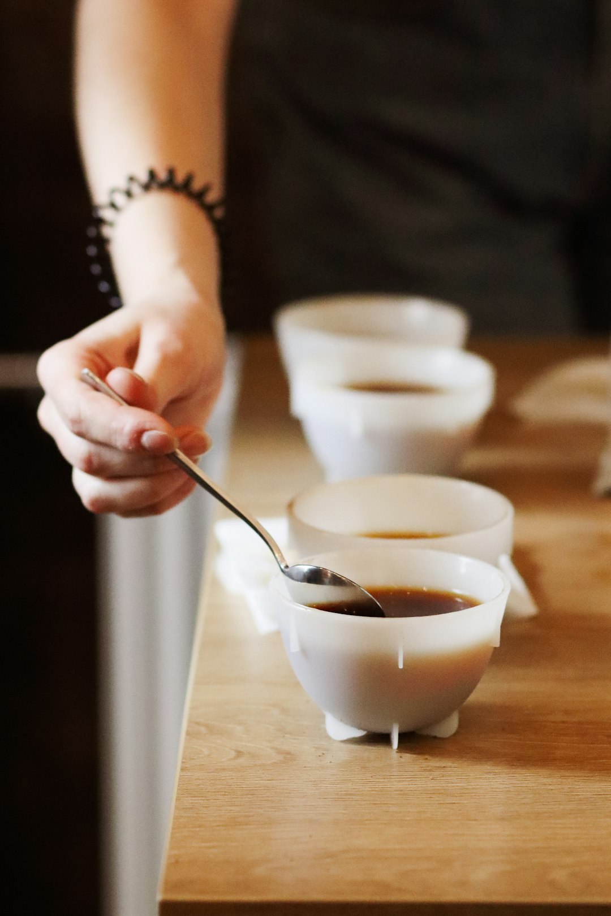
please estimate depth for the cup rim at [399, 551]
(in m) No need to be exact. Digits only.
0.65
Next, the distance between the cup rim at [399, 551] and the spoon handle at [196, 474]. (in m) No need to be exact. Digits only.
0.10
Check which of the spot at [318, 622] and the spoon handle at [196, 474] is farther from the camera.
spoon handle at [196, 474]
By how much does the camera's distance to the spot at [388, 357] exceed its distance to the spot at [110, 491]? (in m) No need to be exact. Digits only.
0.24
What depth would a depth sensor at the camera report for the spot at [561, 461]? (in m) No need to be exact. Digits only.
0.96
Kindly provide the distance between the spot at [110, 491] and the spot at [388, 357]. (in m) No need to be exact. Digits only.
0.29
